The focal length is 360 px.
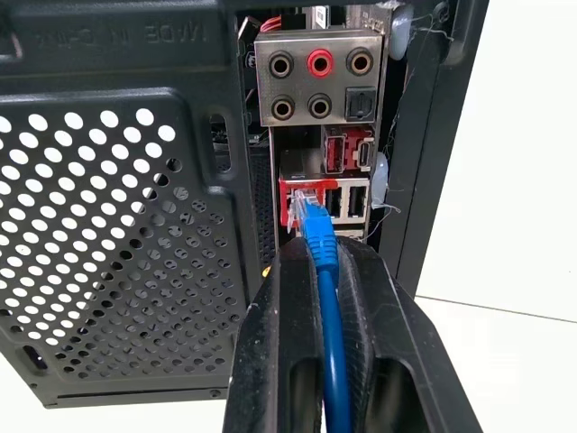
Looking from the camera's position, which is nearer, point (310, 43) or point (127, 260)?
point (310, 43)

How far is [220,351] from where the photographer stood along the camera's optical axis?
17.2 centimetres

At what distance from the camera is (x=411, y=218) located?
13.4 cm

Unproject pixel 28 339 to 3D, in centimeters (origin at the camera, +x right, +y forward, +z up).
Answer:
(-11.4, 15.7, -5.5)

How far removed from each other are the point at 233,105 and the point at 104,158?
0.145ft

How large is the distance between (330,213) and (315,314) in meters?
0.074

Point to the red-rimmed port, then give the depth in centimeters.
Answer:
(290, 201), 13.0 centimeters

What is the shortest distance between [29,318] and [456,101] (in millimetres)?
185

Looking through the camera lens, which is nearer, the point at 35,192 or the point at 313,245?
the point at 313,245

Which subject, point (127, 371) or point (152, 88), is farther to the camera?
point (127, 371)

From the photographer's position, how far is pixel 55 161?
0.110 meters

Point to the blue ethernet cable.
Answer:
(331, 316)

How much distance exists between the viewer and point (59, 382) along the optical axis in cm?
17.6

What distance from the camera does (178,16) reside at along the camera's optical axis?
9.1 centimetres

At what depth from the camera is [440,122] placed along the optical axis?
0.374 feet

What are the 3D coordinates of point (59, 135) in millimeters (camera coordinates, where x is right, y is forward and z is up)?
(-67, 106, 24)

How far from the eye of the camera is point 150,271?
140 millimetres

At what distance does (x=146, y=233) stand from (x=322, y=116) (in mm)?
75

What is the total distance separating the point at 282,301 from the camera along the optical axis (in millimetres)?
66
